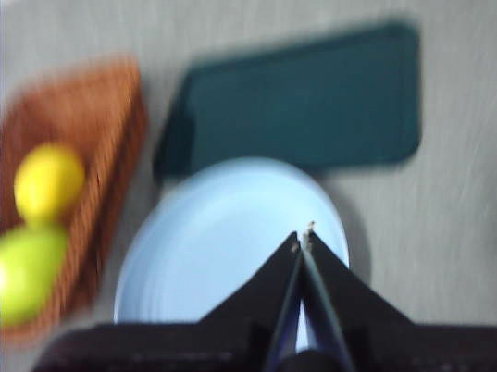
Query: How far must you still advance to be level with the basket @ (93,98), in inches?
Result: approx. 15 inches
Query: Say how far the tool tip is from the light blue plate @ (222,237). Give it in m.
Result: approx. 0.25 meters
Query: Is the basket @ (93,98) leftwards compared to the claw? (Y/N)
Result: Y
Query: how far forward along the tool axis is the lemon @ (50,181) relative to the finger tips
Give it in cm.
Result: approx. 25 centimeters
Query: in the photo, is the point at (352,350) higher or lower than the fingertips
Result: lower
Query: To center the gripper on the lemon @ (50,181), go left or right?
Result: left
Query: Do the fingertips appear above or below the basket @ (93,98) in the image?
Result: below
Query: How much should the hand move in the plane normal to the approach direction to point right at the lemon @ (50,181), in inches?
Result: left: 9 inches; down: 3 inches
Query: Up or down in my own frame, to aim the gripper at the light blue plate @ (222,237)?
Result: down
